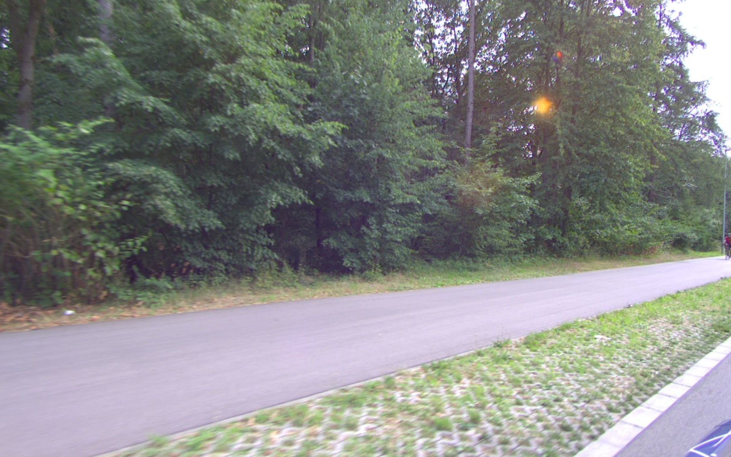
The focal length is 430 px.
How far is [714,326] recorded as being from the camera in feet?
23.7

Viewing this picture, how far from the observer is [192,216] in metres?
7.74

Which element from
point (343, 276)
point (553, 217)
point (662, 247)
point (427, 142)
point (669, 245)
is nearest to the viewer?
point (343, 276)

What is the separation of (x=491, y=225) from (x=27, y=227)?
14.7 meters

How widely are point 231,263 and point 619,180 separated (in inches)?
800

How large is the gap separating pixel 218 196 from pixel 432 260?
7.86 m

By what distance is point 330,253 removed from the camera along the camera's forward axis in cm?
1283

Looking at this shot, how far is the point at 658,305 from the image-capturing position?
29.3 feet

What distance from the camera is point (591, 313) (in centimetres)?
797

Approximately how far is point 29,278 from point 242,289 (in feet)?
11.4

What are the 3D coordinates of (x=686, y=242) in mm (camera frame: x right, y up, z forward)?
(23498, -1008, 32521)

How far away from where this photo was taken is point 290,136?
9.54 m

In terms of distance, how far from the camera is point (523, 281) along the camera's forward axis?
1247cm

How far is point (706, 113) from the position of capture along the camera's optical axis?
30501 millimetres

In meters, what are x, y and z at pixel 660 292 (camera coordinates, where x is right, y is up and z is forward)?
(7.26, -1.52, 10.90)

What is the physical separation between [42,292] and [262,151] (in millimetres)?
4615

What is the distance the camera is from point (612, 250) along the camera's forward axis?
82.4ft

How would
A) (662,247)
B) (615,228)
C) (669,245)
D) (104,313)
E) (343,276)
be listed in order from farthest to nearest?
(669,245) → (662,247) → (615,228) → (343,276) → (104,313)

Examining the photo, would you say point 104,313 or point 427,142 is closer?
point 104,313

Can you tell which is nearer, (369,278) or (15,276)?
(15,276)

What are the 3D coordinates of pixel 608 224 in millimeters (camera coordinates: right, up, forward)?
(14201, 180, 25803)

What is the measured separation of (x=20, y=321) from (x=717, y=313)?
38.4 feet
